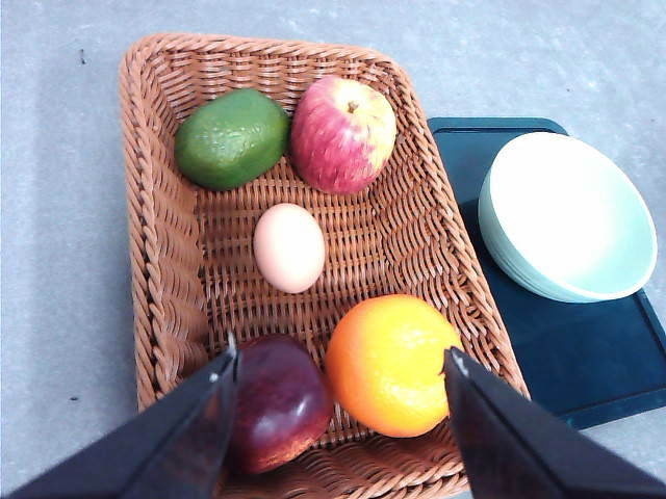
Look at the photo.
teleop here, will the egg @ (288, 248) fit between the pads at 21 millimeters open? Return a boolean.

False

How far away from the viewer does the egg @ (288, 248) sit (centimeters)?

28.0 centimeters

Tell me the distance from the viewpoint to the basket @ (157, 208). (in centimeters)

26.0 centimeters

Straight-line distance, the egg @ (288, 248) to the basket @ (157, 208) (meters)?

0.075 meters

